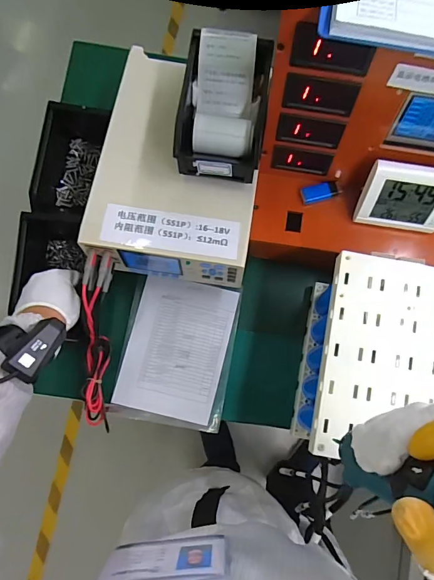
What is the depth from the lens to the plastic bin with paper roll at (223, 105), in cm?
49.3
